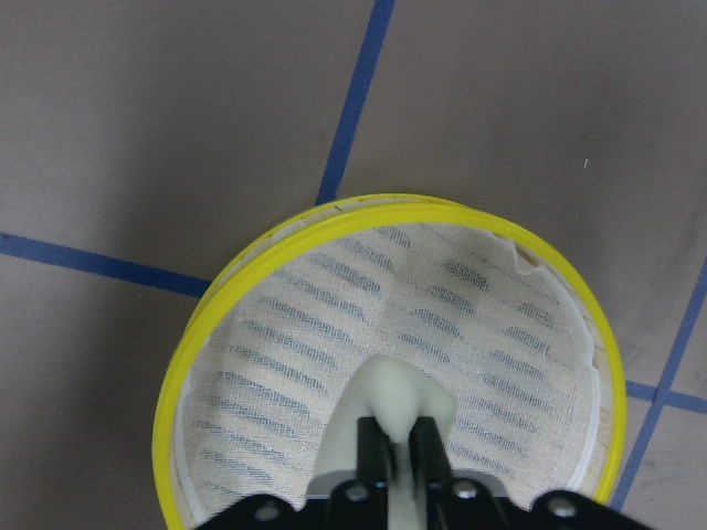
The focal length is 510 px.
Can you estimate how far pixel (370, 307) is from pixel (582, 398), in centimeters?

11.0

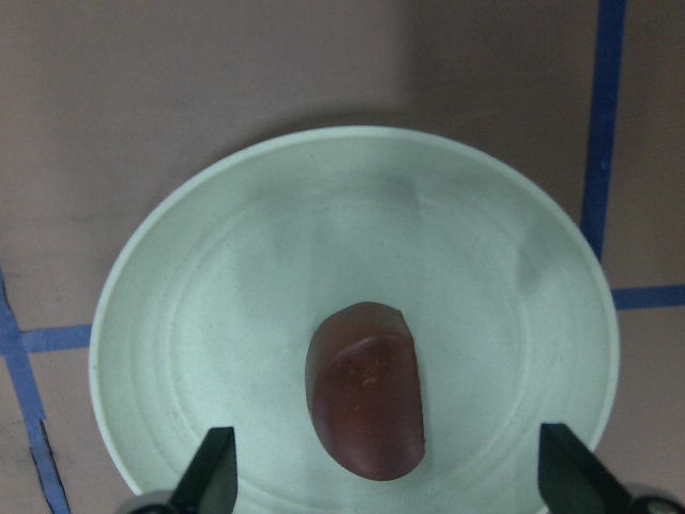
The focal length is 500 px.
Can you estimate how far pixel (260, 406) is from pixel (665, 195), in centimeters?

18.6

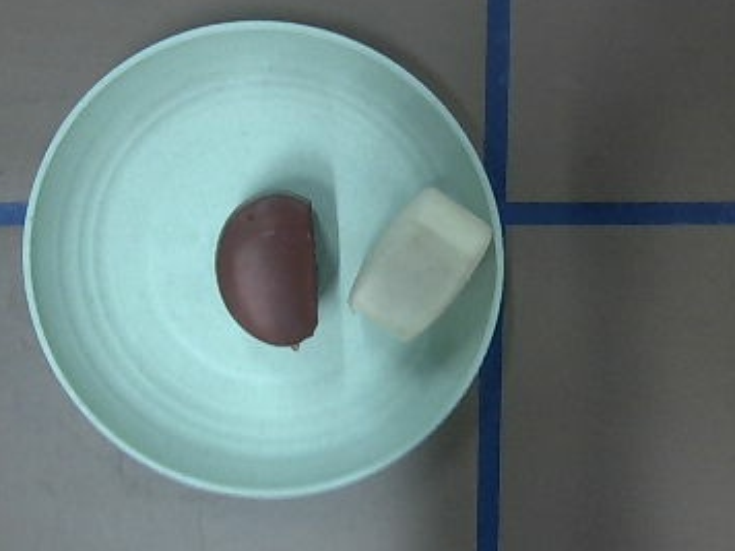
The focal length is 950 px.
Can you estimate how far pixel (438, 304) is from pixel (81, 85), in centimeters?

18.1

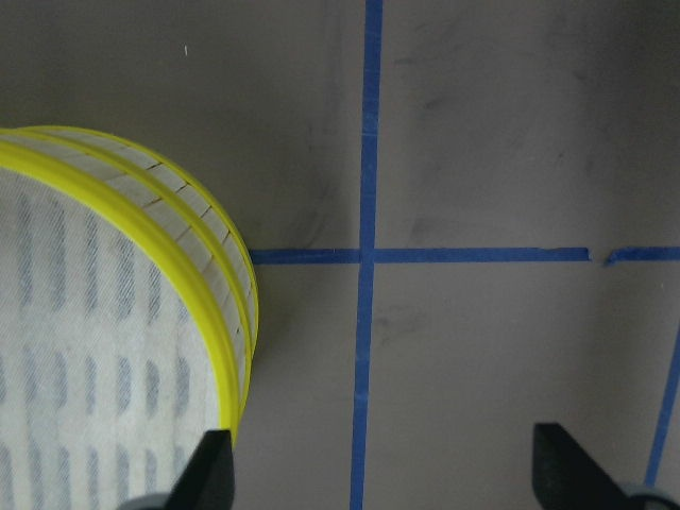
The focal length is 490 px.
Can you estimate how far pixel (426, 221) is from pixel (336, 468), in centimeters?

19.1

